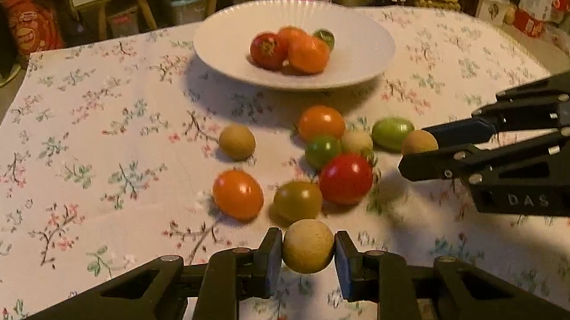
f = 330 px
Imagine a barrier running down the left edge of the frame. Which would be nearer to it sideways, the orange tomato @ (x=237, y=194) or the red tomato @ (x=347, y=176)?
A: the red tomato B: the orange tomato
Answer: B
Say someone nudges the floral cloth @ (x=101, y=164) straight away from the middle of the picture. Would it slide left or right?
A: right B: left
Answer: B
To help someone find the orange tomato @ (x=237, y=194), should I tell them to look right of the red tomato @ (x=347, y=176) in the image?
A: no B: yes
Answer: A
